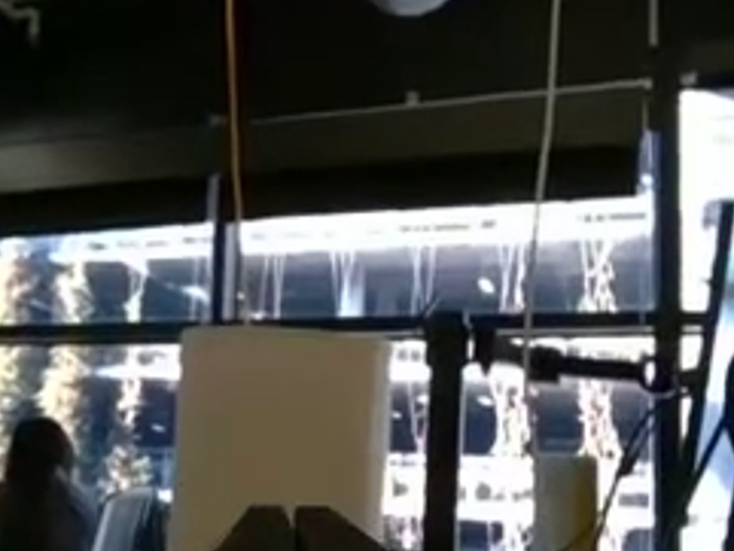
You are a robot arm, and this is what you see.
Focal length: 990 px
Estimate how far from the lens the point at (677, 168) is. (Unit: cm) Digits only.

346.9

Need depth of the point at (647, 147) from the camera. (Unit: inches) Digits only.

138.0

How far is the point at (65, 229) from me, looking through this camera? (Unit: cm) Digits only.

388.5

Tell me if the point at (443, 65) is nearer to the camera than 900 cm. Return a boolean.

True

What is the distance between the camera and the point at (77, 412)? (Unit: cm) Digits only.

370.8

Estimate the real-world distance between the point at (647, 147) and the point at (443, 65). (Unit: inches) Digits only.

28.9

